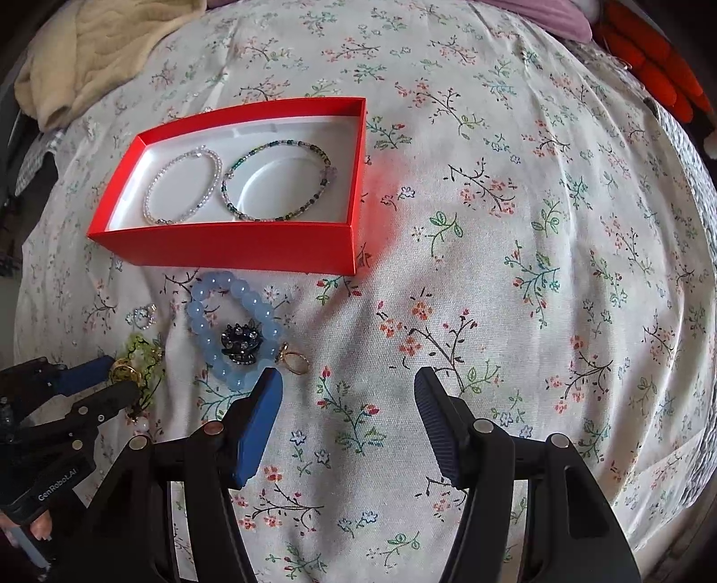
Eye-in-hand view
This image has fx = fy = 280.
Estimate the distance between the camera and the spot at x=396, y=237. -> Somewhere near 16.0 cm.
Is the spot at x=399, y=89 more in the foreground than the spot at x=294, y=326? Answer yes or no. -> No.
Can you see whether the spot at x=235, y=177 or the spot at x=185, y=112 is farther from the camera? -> The spot at x=185, y=112 sits farther back.
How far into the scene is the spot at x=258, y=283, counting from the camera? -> Maybe 16.4 cm.
